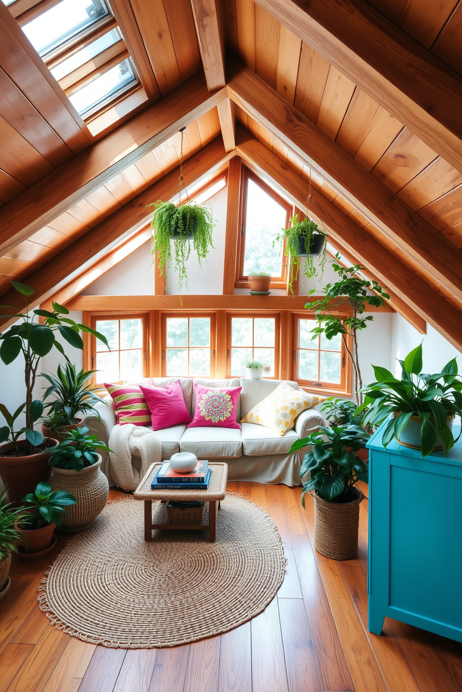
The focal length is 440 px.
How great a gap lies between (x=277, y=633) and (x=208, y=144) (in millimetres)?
3353

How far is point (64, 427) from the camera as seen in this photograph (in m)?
3.22

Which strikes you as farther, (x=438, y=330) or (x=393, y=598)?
(x=438, y=330)

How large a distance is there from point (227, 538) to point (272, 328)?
7.69 ft

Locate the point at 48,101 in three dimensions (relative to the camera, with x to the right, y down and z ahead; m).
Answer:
(-0.74, -0.99, 1.77)

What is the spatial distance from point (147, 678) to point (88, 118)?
2.60 metres

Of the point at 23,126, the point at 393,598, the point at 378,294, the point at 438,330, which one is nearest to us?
the point at 23,126

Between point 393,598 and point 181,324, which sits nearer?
point 393,598

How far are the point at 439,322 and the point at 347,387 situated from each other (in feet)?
6.21

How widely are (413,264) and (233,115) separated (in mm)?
1610

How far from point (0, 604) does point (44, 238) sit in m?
2.11

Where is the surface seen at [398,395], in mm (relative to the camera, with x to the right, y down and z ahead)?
(923, 273, 2395)

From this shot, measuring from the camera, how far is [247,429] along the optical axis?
4035 mm

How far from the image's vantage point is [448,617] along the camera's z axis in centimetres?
196

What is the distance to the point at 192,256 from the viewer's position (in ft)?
14.6

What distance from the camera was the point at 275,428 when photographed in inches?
153

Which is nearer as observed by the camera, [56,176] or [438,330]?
[56,176]

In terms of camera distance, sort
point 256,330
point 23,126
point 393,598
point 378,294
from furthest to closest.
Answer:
1. point 256,330
2. point 378,294
3. point 393,598
4. point 23,126

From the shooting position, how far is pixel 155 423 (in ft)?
13.0

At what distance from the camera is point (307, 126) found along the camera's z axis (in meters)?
2.26

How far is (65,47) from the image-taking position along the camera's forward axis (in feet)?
5.72

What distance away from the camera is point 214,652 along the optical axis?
2.03 metres

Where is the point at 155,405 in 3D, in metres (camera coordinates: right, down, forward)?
(-0.70, 0.55, 4.04)
